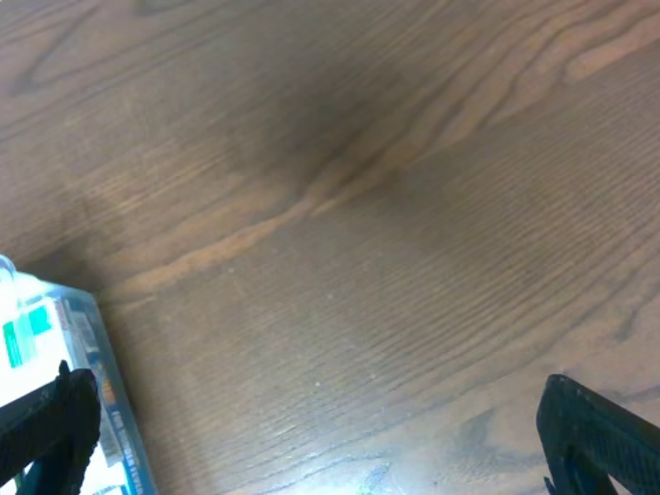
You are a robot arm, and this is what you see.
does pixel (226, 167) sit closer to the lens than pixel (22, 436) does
No.
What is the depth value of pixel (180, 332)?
Approximately 13.4 in.
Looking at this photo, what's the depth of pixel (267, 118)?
Around 14.5 in.
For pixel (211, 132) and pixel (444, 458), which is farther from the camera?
Pixel (211, 132) sits farther back.
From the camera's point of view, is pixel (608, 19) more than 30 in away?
No.
